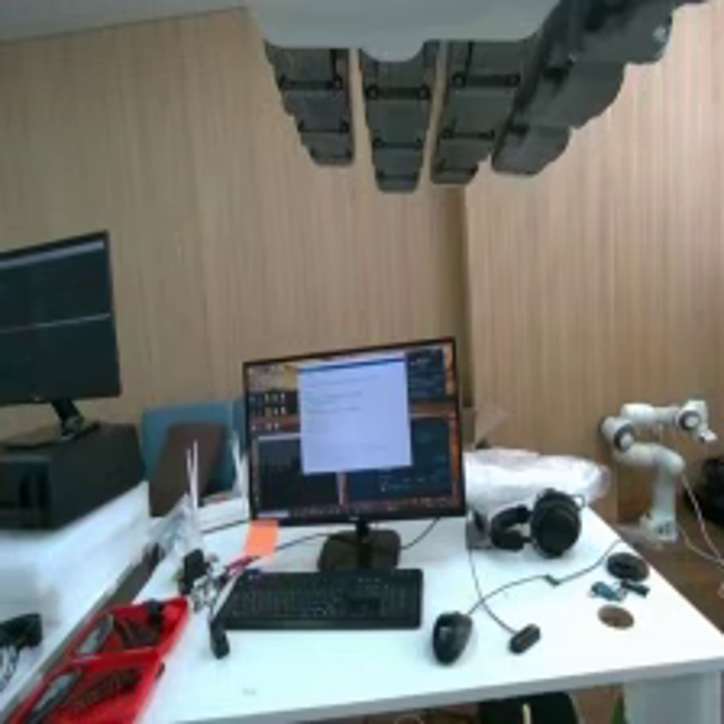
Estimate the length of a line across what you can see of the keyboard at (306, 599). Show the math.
Actual size ≈ 43.0 cm
Opposite edges: (227, 599), (421, 599)
Size in the image = 421 - 227 = 194 px
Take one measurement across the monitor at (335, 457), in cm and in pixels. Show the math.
Actual size ≈ 52.2 cm
Opposite edges: (251, 462), (461, 451)
Size in the image = √((461 - 251)² + (462 - 451)²) = 210 px
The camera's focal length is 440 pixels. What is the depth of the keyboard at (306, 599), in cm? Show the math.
Depth = focal length · actual size / size in the image = 440 · 43.0 / 194 = 97.5 cm
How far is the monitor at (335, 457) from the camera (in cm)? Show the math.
Depth = focal length · actual size / size in the image = 440 · 52.2 / 210 = 109.4 cm
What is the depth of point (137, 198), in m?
2.738
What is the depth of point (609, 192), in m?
2.477
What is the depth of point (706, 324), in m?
2.553
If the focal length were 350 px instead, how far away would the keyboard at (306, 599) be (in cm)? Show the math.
Depth = focal length · actual size / size in the image = 350 · 43.0 / 194 = 77.6 cm
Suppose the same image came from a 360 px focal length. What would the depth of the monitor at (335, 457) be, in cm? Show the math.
Depth = focal length · actual size / size in the image = 360 · 52.2 / 210 = 89.5 cm
